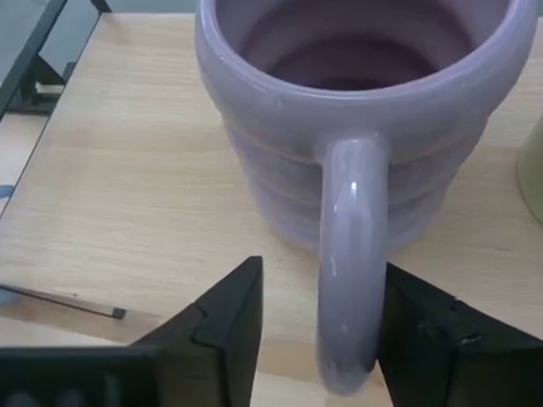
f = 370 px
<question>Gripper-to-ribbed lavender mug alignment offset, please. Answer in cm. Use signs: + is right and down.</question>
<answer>(+0.3, -4.9)</answer>
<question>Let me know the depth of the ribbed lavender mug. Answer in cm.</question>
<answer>7.6</answer>
